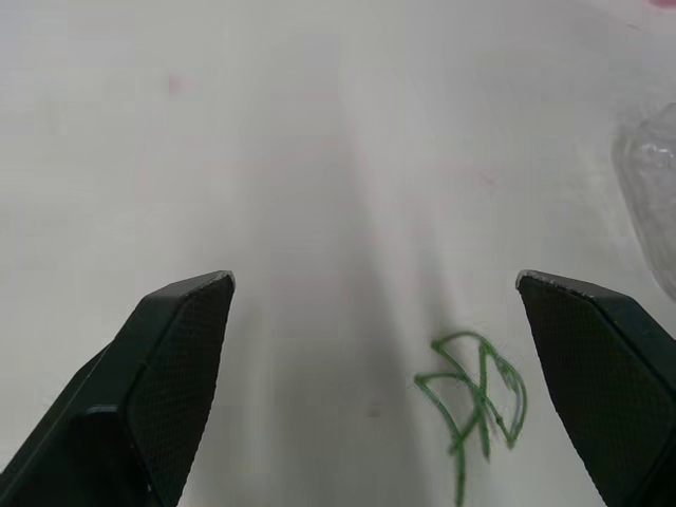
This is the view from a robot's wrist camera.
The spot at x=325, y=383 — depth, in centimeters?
about 15.3 centimeters

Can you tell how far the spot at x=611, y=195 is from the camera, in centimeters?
about 27.8 centimeters

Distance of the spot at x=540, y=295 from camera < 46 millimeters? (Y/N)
N

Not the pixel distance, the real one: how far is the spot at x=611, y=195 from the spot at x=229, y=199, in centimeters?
about 25.5 centimeters

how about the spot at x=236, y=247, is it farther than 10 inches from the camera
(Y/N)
N

